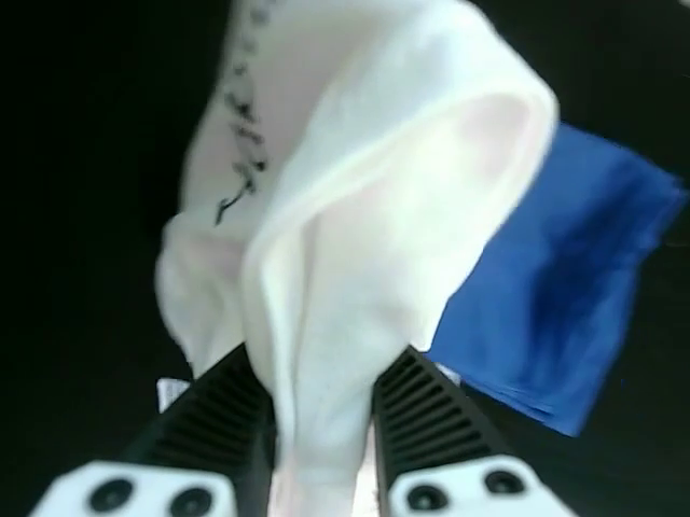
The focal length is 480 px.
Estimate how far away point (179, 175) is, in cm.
25.1
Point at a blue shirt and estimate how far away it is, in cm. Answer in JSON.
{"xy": [561, 312], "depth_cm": 28.0}
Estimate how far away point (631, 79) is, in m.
0.30
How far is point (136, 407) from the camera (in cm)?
25.1
